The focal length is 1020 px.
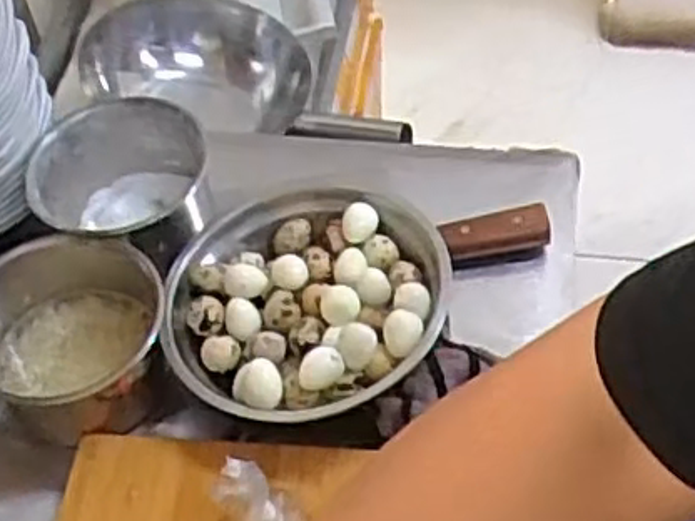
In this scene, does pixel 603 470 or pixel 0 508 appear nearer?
pixel 603 470

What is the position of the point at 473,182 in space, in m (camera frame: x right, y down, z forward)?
(0.100, -0.061, 0.808)

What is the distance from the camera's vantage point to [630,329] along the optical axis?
1.097 feet

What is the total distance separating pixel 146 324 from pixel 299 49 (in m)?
0.416

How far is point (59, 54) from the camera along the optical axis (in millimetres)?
1101

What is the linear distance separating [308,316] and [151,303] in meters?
0.116

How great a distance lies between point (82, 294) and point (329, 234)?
177 millimetres

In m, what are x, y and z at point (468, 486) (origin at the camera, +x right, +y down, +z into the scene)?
(0.043, 0.080, 0.356)

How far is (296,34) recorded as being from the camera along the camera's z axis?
103.9cm

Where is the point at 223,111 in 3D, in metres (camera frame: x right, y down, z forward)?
(-0.123, -0.147, 1.020)

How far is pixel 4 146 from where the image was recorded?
70.2cm

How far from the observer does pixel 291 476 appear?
0.633 metres

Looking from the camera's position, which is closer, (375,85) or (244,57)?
(244,57)

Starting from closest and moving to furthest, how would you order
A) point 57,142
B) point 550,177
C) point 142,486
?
1. point 142,486
2. point 57,142
3. point 550,177

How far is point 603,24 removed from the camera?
2.243m

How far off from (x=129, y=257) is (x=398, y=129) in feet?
1.000

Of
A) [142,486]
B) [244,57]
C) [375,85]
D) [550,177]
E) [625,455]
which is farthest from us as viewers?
[375,85]

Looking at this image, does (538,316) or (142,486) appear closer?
(142,486)

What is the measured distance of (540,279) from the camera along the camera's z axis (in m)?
0.745

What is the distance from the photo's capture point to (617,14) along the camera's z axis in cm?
220.9

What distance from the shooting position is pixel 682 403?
323 mm

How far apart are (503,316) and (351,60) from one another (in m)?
0.655

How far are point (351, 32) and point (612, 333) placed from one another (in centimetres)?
95.0
